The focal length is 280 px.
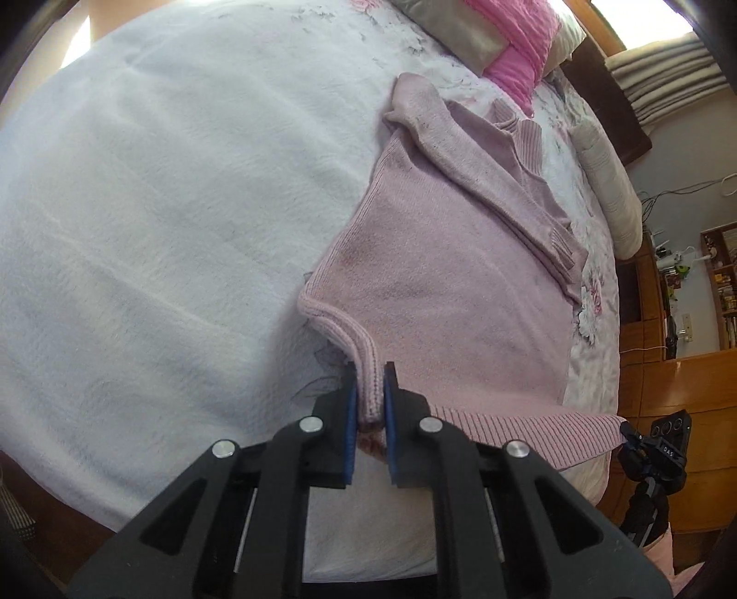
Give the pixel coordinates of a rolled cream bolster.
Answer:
(607, 184)

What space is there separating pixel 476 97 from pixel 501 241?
1.051 ft

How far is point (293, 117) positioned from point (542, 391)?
47.1cm

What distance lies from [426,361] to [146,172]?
0.931 ft

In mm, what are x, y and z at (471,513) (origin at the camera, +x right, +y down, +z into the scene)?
(22, 45, 46)

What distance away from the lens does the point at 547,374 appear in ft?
1.188

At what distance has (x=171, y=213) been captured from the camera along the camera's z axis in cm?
15.3

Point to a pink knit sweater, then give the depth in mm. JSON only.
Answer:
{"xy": [441, 286], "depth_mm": 279}

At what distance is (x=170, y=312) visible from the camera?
14.7 cm

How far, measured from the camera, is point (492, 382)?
0.972ft

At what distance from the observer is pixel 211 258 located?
167mm

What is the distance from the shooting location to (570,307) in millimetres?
439

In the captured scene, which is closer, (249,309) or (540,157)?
(249,309)

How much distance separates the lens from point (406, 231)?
0.269 metres

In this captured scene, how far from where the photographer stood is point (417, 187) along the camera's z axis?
299 millimetres

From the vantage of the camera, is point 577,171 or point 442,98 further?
point 577,171

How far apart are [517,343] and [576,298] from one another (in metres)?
0.245

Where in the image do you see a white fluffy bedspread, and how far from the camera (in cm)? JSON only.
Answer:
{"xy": [161, 207], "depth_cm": 14.9}

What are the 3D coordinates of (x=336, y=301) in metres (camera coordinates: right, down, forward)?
(-0.026, -0.001, 0.210)

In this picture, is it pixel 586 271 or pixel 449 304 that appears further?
pixel 586 271
